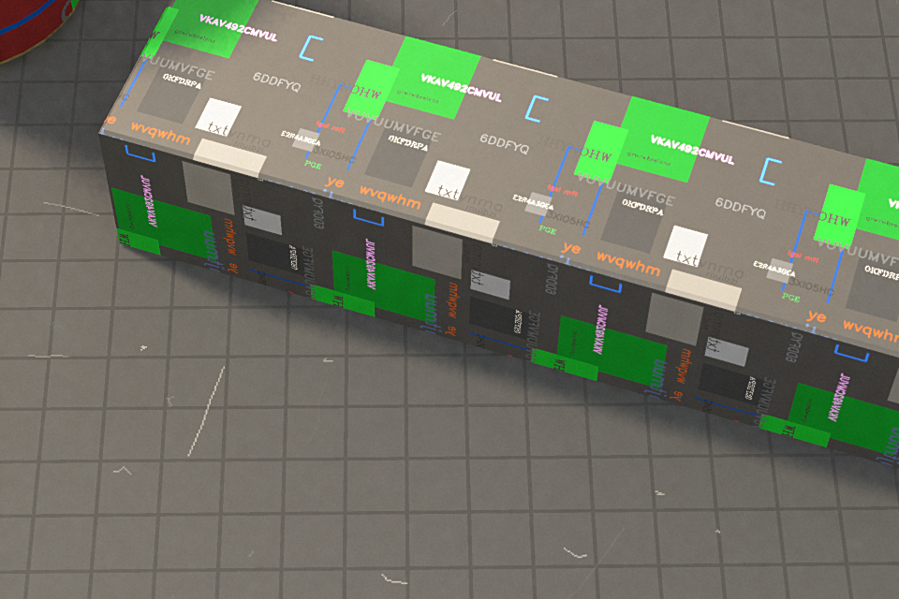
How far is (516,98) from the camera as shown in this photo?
0.471 m

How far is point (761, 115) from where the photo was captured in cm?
52.3

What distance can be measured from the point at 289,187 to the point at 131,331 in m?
0.056

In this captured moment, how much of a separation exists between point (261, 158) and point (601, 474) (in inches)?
3.88

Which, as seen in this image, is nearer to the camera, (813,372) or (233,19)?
(813,372)

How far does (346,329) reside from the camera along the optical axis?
0.487 meters

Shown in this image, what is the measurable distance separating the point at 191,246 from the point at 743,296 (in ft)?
0.414

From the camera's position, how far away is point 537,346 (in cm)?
47.6

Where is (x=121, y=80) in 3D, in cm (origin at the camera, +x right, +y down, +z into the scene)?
(-7.9, -5.2, 52.6)

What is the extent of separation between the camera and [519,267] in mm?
454

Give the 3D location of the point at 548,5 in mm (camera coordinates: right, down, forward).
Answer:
(24, -73, 541)

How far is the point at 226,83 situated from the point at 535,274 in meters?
0.080

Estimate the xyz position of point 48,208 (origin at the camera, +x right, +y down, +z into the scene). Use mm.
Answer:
(-92, -21, 504)

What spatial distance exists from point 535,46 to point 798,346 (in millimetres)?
125

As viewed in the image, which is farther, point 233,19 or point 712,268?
point 233,19

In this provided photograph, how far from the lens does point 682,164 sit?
46.1cm

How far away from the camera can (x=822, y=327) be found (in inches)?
17.29

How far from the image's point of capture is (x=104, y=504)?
46.2 centimetres

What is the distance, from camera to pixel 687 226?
0.452 m

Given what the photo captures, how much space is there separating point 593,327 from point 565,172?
0.033 meters
